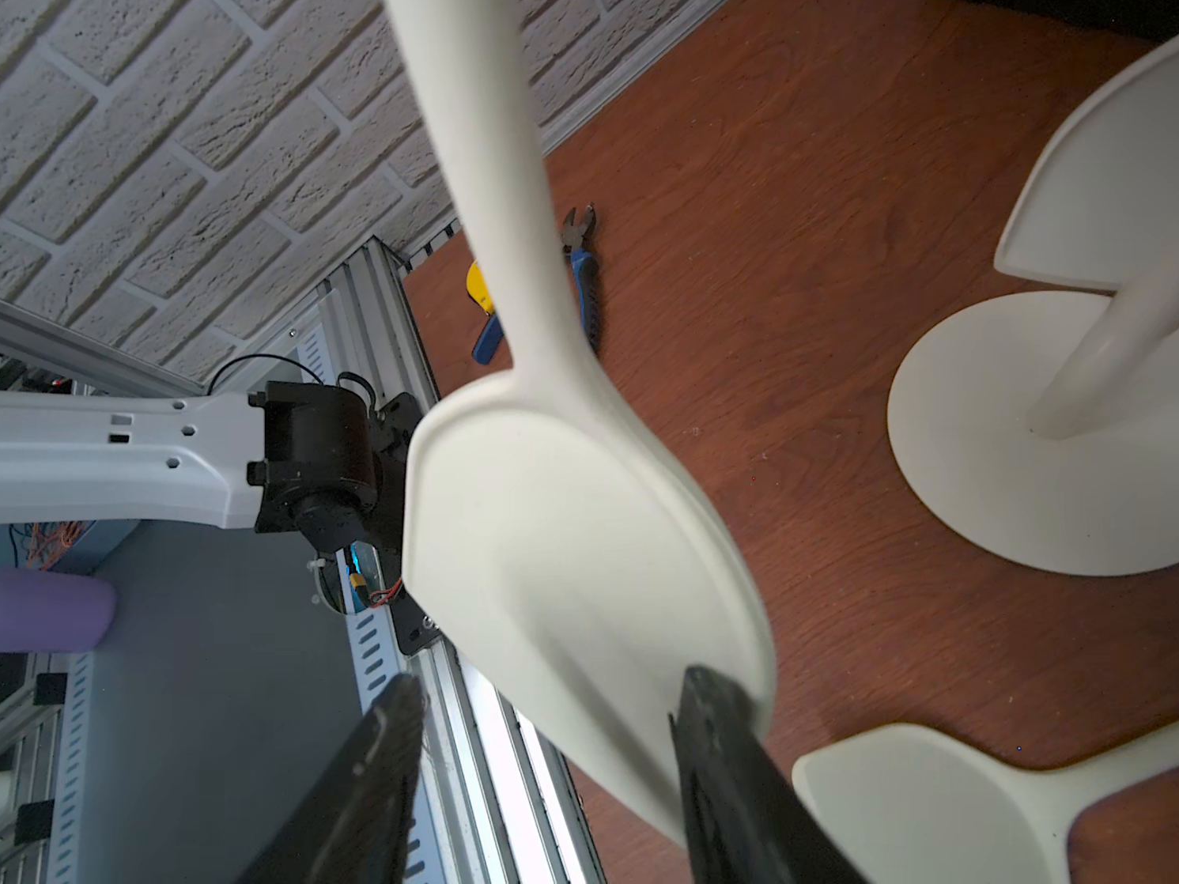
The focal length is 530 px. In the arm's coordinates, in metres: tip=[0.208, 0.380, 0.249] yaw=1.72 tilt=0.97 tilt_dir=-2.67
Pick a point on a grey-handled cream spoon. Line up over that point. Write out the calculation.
Grey-handled cream spoon: pixel (1173, 142)
Where the gripper would land: (587, 700)
Gap right in the image ≈ 0.155 m
Gap up in the image ≈ 0.129 m
Image right, in the arm's axes = (cos(yaw), sin(yaw)) = (cos(1.72), sin(1.72)) = (-0.149, 0.989)
Image up, in the arm's axes = (-sin(yaw), cos(yaw)) = (-0.989, -0.149)
Move = gap right × image right + gap up × image up = 0.155 × (-0.149, 0.989) + 0.129 × (-0.989, -0.149) = (-0.151, 0.134) m
Target = tip + move = (0.208, 0.380) + (-0.151, 0.134) = (0.057, 0.514) m
Distance to move = √((-0.151)² + 0.134²) = 0.202 m
Lined up already (within 0.02 m)? 0.202 ≥ 0.02, so no
